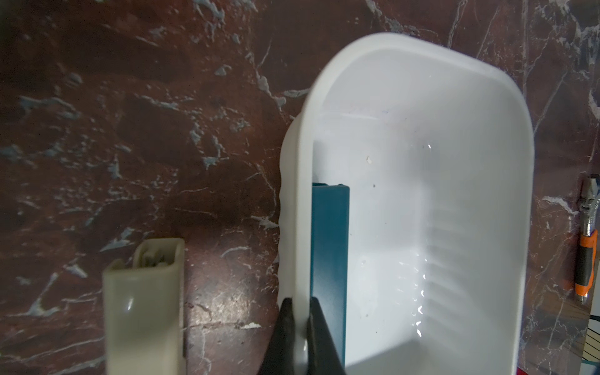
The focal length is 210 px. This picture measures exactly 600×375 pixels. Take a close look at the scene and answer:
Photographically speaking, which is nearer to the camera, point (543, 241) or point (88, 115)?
point (88, 115)

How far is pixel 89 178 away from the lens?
104 millimetres

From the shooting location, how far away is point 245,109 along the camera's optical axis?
12.9 centimetres

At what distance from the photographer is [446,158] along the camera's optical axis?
0.174 meters

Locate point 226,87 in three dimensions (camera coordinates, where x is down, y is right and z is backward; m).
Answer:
(-0.055, -0.042, -0.124)

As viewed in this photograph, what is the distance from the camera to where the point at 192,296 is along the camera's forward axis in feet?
0.419

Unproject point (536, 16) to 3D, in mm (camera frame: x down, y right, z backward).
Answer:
(-180, 269, -236)

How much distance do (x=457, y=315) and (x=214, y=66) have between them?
24.5 centimetres

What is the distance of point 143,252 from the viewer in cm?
10.7

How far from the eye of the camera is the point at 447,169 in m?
0.174

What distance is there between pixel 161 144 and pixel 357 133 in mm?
127

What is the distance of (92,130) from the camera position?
10.3 centimetres

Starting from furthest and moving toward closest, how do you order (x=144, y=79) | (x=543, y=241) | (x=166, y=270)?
(x=543, y=241) → (x=144, y=79) → (x=166, y=270)

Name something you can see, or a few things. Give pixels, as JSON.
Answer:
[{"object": "orange-handled wrench", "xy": [588, 247]}]

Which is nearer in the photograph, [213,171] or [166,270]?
[166,270]

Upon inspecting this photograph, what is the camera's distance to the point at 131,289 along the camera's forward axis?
0.084 metres

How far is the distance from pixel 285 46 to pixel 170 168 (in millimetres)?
99

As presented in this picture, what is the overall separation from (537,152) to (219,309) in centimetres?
39.5
